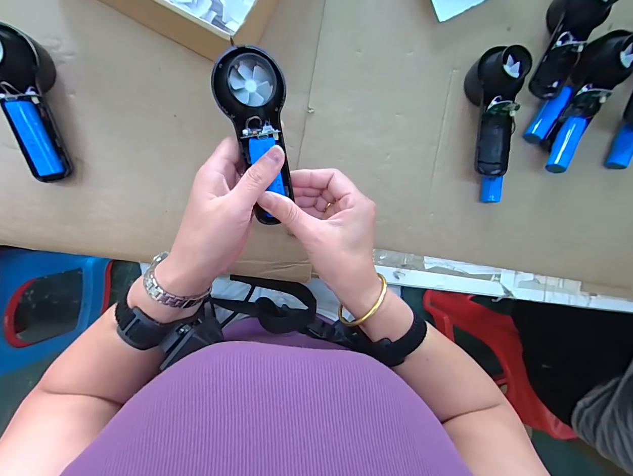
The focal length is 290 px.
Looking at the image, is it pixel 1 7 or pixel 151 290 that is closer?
pixel 151 290

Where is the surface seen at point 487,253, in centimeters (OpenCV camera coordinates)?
(23.4, 2.1, 40.0)

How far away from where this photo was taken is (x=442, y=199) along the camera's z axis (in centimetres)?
38.5

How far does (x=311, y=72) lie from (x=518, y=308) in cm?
66.5

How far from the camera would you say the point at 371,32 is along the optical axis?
0.359m

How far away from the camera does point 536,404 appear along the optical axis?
2.477ft

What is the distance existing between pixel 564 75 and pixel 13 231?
2.231 ft

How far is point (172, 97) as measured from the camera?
1.120ft

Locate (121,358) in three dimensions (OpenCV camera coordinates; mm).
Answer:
(-181, 112, 271)

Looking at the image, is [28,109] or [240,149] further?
[28,109]

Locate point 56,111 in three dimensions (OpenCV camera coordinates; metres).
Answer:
(-0.291, -0.141, 0.327)

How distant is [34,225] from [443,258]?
1.636ft

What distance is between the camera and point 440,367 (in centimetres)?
29.1

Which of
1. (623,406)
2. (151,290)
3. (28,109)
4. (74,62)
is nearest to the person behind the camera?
(151,290)

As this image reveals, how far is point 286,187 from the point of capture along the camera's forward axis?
28.8cm

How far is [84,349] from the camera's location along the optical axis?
27.3 cm

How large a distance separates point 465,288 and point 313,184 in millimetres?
266

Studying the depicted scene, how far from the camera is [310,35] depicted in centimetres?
35.1

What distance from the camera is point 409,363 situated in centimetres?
29.6

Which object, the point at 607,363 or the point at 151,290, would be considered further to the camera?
the point at 607,363

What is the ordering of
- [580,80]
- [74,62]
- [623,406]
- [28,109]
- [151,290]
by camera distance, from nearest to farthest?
[151,290] < [28,109] < [74,62] < [580,80] < [623,406]

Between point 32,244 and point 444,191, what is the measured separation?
50.4cm

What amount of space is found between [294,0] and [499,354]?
37.62 inches
